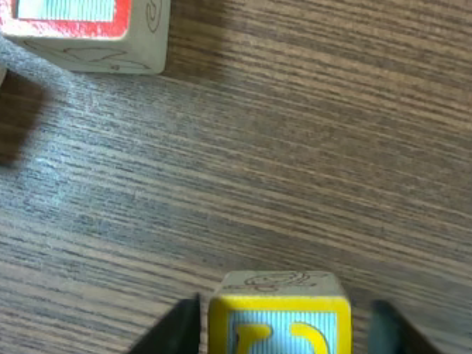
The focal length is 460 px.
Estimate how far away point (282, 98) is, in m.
0.127
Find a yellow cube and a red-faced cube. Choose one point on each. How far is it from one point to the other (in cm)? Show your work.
Yellow cube: pixel (281, 310), depth ≈ 9.0 cm
Red-faced cube: pixel (83, 11), depth ≈ 9.8 cm
Gap in the image plane ≈ 7.5 cm
Depth gap = 9.8 - 9.0 = 0.8 cm
Total distance = √(gap in the image plane² + depth gap²) = √(7.5² + 0.8²) = 7.5 cm
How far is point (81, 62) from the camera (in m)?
0.119
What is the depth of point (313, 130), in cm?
12.7
